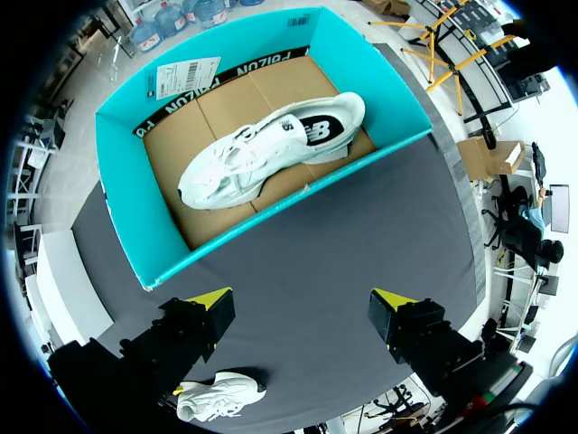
### Where along the depth axis is pixel x=147, y=283, counting from the camera? I need it in millimeters. No need to be exact. Use a full sentence.
From the viewpoint of this photo, pixel x=147, y=283 is 148 millimeters away.

### What depth would a depth sensor at the camera report for pixel x=406, y=192? I need it in millimeters. No need to be exact. Use a full sentence.
The depth at pixel x=406, y=192 is 352 millimeters.

### How far from the camera would you say pixel x=200, y=94 is? I need it in millimeters. No need to be exact. Use a full sentence.
Relative to the camera, pixel x=200, y=94 sits at a depth of 266 millimeters.

### In this picture, how far from the camera is pixel x=339, y=146? I need it in millimeters. No need to be exact. Use a full sentence.
The camera is separated from pixel x=339, y=146 by 245 millimeters.

### Guess how far pixel x=242, y=91 is from the lens. I need it in millimeters. No need to be exact. Use a full sentence.
Pixel x=242, y=91 lies at roughly 285 millimeters from the camera.

### Depth estimate for pixel x=218, y=196, please. I need it in millimeters. No need to be exact. Use a full sentence.
The camera sees pixel x=218, y=196 at a depth of 238 millimeters.

### What's the distance from my viewpoint to pixel x=387, y=86? I need it in millimeters. No need to be exact. Use a full sentence.
The distance from the camera to pixel x=387, y=86 is 202 millimeters.

### how far between pixel x=218, y=196 and pixel x=200, y=94
I need it in millimeters. No need to be exact. Use a full sentence.
The direct distance between pixel x=218, y=196 and pixel x=200, y=94 works out to 229 millimeters.

